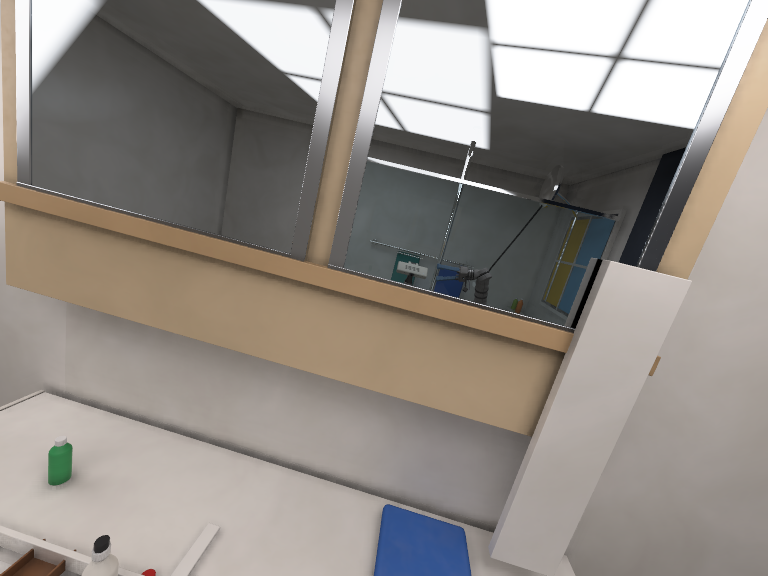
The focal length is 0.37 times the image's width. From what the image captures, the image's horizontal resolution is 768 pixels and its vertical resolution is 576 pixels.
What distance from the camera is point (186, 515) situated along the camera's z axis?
81.5 centimetres

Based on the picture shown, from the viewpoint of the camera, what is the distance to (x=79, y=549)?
69.3cm

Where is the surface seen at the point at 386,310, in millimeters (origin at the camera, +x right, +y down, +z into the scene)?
(6, 58, 788)

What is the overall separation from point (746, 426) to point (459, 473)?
0.803 meters

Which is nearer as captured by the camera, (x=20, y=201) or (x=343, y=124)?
(x=343, y=124)

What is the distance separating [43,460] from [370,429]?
3.023 ft

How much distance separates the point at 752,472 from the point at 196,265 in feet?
5.442

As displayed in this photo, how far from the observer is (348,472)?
1033 mm

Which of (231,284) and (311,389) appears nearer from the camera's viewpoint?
(231,284)

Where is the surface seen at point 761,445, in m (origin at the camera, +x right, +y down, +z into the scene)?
(1.053, 0.439, 0.858)

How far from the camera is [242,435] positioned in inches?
41.53

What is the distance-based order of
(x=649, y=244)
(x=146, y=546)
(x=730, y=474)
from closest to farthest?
(x=649, y=244), (x=146, y=546), (x=730, y=474)

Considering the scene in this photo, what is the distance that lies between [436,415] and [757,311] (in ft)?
2.904

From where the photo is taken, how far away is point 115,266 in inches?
33.68

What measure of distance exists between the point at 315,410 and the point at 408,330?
46.0 cm

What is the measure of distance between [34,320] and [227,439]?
2.582 ft

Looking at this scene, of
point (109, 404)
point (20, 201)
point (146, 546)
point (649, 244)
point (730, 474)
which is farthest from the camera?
point (109, 404)

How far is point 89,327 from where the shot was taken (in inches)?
41.18

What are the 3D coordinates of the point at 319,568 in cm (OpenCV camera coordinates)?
(-16.2, 70.3, 77.1)

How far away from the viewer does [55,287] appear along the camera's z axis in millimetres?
891

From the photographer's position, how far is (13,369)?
3.669 ft

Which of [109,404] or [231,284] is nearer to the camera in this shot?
[231,284]

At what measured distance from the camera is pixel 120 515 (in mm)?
778
